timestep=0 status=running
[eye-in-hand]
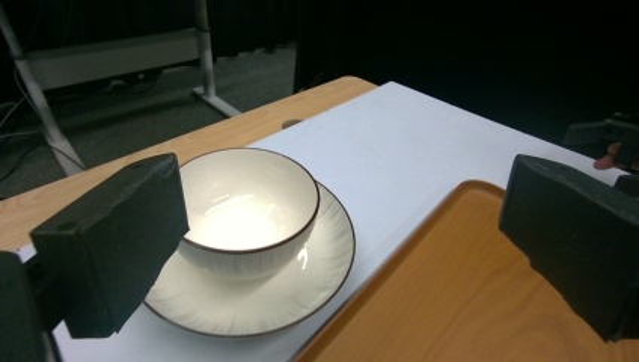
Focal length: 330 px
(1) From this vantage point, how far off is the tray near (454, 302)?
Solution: 269 mm
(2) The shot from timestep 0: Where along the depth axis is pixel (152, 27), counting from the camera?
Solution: 1873 mm
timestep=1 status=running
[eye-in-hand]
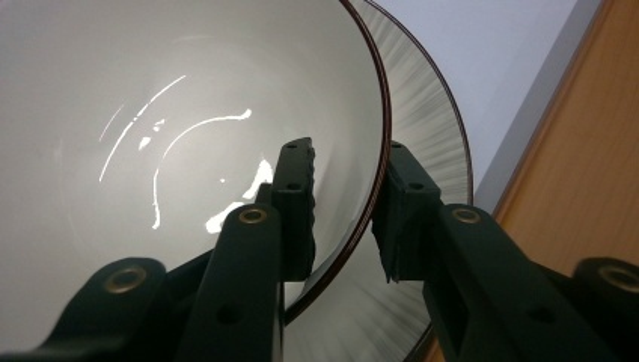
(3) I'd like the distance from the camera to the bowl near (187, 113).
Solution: 149 mm
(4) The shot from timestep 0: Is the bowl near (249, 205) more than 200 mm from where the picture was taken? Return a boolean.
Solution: true
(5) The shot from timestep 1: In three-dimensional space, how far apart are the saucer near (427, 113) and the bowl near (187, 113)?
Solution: 105 mm
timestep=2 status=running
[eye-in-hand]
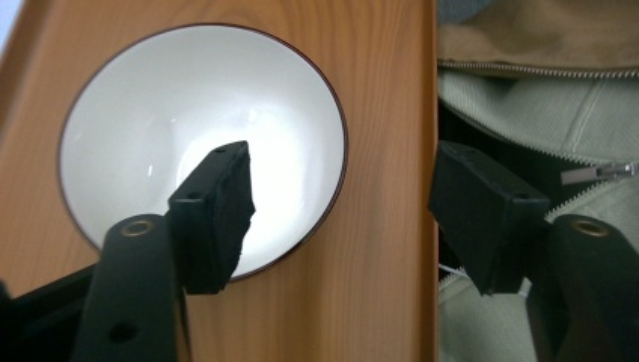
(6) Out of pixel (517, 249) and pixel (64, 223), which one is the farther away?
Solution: pixel (64, 223)
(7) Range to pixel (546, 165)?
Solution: 216 mm
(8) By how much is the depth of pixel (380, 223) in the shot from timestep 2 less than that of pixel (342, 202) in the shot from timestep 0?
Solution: 160 mm
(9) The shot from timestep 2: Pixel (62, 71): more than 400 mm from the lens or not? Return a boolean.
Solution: false
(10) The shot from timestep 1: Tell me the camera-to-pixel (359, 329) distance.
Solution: 114 mm
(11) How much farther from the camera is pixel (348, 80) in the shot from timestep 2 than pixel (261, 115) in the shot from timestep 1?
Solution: 73 mm
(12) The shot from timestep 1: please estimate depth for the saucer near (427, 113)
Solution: 124 mm
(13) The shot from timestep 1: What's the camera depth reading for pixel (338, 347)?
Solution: 113 mm
